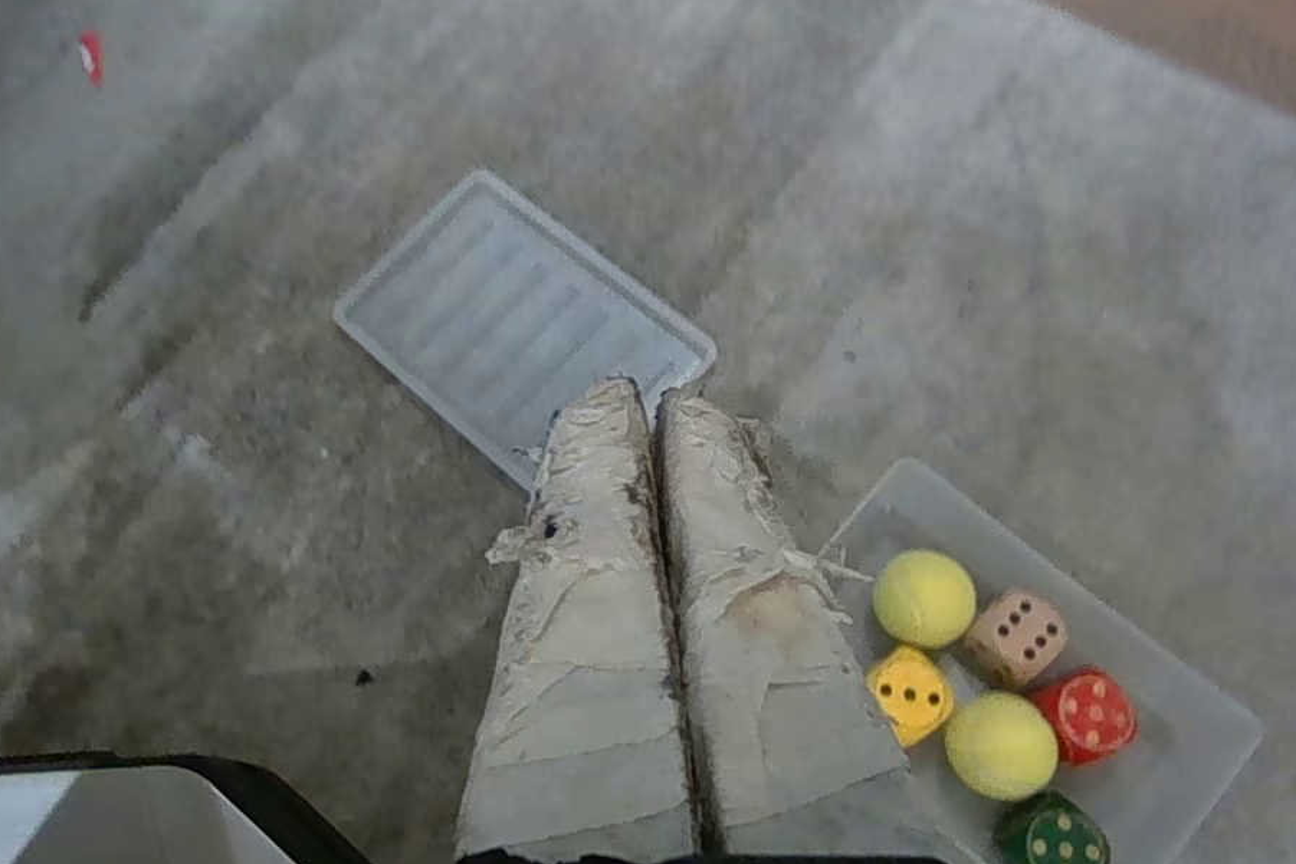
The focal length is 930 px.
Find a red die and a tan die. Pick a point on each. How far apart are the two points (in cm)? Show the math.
Red die: at (1088, 715), depth ≈ 56.9 cm
Tan die: at (1014, 637), depth ≈ 58.7 cm
Gap across the image ≈ 5.9 cm
Depth gap = 58.7 − 56.9 = 1.8 cm
Total distance = √(gap across the image² + depth gap²) = √(5.9² + 1.8²) = 6.2 cm
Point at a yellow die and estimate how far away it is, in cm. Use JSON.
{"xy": [911, 696], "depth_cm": 58.4}
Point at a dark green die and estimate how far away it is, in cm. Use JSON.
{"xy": [1052, 846], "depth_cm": 54.9}
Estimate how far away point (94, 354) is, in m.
0.780
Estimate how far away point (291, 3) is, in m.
0.872
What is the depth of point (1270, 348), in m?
0.678
